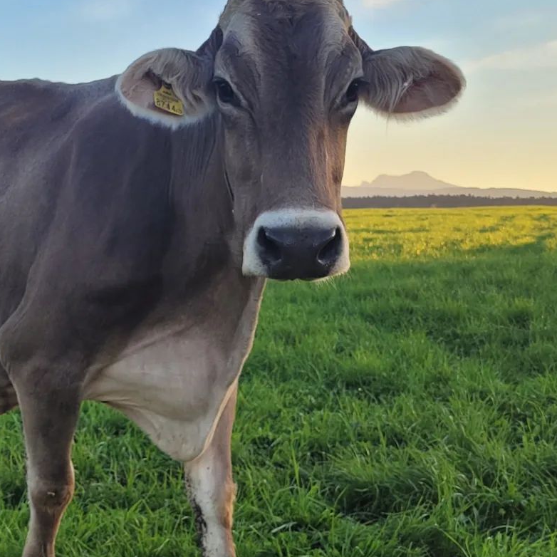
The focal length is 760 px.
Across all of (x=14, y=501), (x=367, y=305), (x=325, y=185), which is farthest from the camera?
(x=367, y=305)

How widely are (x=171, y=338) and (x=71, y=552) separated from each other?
125 cm

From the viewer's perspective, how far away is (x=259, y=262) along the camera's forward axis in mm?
2527

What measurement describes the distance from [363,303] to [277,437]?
4.97 m

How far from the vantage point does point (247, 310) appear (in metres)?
3.37

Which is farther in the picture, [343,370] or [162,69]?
[343,370]

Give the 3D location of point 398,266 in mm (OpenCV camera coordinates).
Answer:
(2164, -222, 13861)

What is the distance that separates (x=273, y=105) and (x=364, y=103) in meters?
0.60

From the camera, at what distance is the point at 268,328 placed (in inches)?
337

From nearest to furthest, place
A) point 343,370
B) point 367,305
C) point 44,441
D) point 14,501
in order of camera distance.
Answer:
1. point 44,441
2. point 14,501
3. point 343,370
4. point 367,305

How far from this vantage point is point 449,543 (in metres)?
3.76

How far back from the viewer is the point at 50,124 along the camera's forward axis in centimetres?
378

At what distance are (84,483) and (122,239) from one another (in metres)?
2.04

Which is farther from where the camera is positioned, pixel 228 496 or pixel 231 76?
pixel 228 496

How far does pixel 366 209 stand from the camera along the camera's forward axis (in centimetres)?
6050

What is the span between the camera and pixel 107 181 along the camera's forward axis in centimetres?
326

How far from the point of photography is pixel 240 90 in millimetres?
2859

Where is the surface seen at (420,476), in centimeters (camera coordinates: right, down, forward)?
(83, 116, 446)

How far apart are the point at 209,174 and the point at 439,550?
7.10ft

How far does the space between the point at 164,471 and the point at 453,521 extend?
183cm

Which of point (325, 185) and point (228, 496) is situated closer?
point (325, 185)

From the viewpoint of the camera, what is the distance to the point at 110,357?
10.6ft

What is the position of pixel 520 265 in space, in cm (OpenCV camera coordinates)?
(425, -23, 1355)
